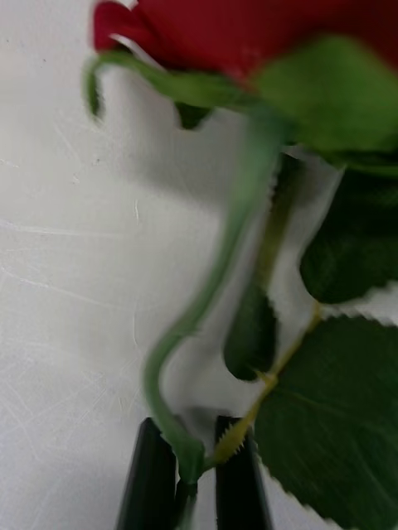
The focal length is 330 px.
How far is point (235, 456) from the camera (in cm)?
9.0
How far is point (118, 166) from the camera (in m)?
0.091
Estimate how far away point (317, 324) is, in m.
0.095
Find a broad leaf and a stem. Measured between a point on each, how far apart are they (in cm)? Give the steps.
Broad leaf: pixel (358, 242), depth ≈ 8.3 cm
Stem: pixel (265, 135), depth ≈ 8.0 cm
Offset in the image plane ≈ 3.6 cm
Depth offset = 8.3 − 8.0 = 0.3 cm
Distance = √(offset in the image plane² + depth offset²) = √(3.6² + 0.3²) = 3.6 cm
